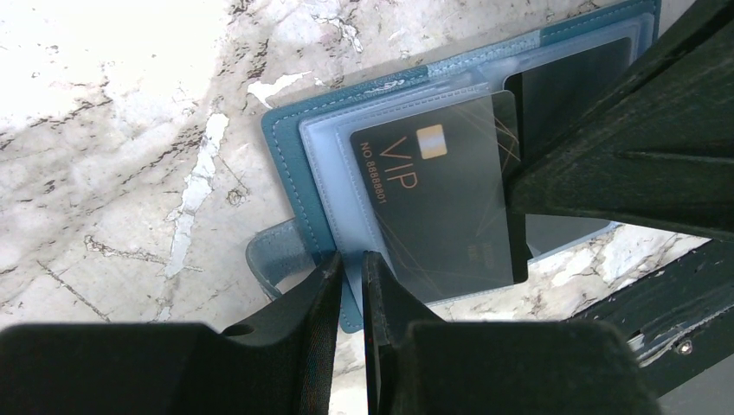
Are the robot's fingers to the right of the black VIP card? no
Vertically in the image, from the black VIP card to the card holder at column 518, row 64: up or down? up
Horizontally in the frame, is the hand to the right or left of the card holder at column 518, row 64? left
